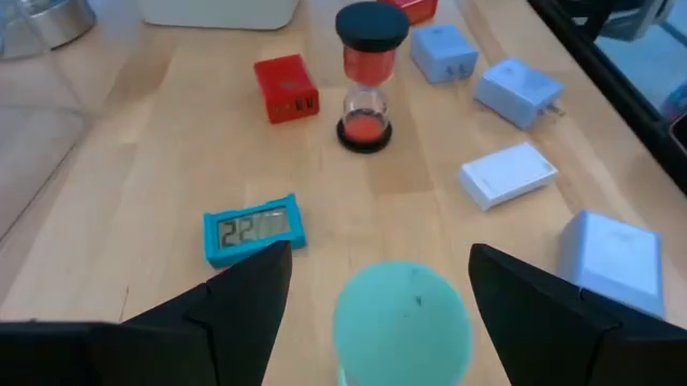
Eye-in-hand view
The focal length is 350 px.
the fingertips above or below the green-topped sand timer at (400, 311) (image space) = Above.
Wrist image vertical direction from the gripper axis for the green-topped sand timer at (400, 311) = Down.
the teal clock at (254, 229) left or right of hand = Left.
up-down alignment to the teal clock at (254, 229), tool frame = Down: 4.3cm.
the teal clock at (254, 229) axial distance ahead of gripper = 10.9cm.
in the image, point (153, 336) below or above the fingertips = Below.
